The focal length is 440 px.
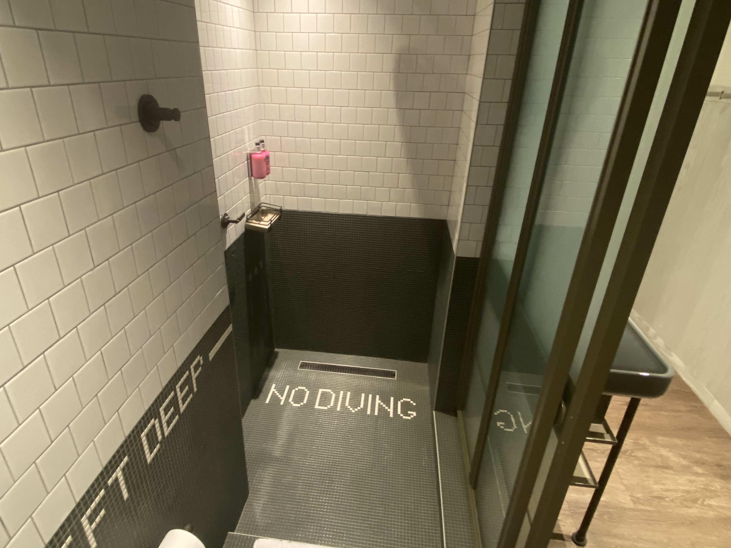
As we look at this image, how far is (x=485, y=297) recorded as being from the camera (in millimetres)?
2074

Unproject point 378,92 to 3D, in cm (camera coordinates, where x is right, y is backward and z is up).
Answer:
(6, -223, 93)

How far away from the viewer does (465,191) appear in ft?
6.40

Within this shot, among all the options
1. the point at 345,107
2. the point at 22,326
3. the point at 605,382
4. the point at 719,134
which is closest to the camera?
the point at 22,326

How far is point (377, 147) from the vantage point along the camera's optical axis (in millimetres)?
2341

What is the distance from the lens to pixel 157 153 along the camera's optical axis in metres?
1.06

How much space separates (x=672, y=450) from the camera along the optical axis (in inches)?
94.8

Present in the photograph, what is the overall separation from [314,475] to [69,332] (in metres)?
1.57

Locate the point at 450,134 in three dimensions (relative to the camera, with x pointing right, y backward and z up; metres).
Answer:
(0.43, -2.28, 0.72)

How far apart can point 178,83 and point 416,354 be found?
2174 mm

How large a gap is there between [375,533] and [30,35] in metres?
1.97

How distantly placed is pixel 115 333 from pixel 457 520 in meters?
1.66

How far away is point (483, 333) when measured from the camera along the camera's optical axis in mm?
2087

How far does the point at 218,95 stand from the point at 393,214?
43.7 inches

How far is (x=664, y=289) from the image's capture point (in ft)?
10.2

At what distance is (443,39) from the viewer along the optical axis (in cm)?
211

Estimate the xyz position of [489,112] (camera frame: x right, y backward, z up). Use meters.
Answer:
(0.50, -1.81, 0.66)

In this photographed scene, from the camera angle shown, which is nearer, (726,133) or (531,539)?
(531,539)

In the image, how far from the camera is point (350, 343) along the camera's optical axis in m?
2.86

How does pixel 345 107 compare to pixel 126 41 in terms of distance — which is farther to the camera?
pixel 345 107

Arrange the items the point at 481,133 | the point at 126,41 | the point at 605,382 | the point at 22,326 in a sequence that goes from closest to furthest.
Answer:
the point at 22,326 < the point at 126,41 < the point at 605,382 < the point at 481,133

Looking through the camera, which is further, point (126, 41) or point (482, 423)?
point (482, 423)

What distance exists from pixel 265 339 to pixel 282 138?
3.90 ft
